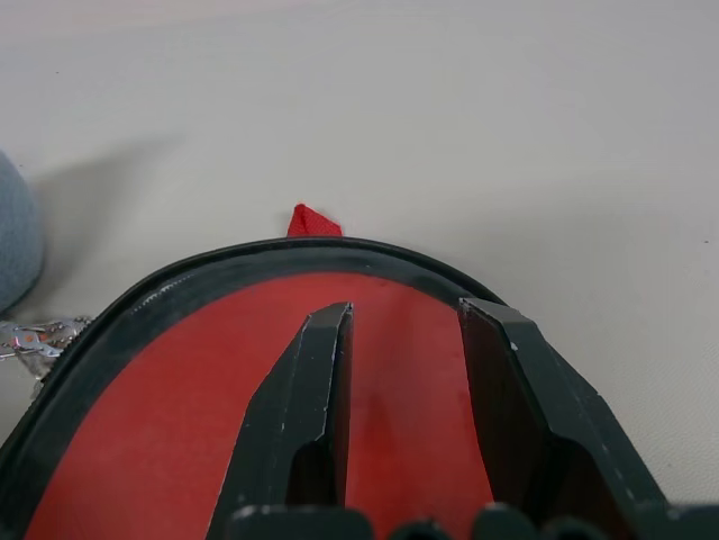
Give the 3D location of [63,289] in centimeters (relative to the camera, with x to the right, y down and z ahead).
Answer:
(-11.4, 0.8, 17.3)

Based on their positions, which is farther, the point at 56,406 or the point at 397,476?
the point at 56,406

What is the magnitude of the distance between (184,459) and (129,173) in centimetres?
14.5

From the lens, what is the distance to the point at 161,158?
21.6cm

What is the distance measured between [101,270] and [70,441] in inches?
2.83

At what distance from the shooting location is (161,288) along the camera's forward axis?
0.491ft

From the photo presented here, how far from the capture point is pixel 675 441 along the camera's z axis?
12.4 centimetres

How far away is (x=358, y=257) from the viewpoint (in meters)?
0.151

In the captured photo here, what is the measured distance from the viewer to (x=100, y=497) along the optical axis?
0.396ft

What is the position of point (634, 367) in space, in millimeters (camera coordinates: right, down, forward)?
(88, 31, 137)

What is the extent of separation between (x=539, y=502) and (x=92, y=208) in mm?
208

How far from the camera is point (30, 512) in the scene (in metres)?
0.119

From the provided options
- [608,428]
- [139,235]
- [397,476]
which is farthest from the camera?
[139,235]

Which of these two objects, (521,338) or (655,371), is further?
(655,371)

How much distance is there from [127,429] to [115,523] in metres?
0.025

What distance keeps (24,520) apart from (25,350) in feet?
0.209

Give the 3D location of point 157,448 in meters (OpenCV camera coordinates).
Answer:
(-0.056, 0.052, 0.127)

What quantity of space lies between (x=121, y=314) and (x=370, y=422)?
0.309ft

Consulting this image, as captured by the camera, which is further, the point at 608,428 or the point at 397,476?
the point at 397,476

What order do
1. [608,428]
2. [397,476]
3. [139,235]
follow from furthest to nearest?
1. [139,235]
2. [397,476]
3. [608,428]

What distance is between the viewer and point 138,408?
0.133 m

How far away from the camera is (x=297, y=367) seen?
0.071m

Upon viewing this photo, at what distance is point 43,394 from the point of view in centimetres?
13.4
